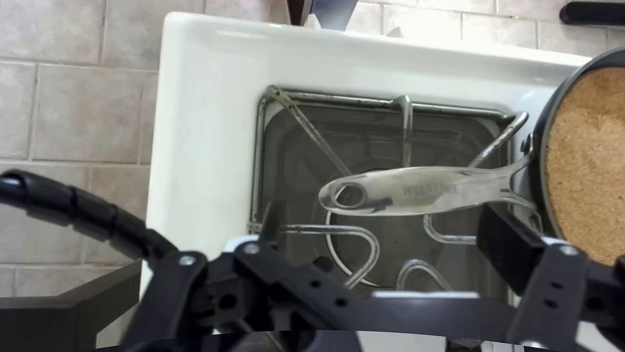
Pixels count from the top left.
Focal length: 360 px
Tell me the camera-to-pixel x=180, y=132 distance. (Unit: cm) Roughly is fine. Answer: 28 centimeters
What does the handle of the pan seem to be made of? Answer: Shiny metal
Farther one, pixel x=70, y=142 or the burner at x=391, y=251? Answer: pixel x=70, y=142
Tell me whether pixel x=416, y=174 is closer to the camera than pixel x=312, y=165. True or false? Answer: true
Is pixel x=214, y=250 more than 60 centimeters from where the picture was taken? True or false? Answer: false
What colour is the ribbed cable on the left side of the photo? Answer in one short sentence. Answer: The ribbed cable is black.
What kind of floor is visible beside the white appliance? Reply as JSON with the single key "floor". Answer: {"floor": "tiles"}
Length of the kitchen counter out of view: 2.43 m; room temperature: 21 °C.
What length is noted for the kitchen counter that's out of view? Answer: 2.43 m
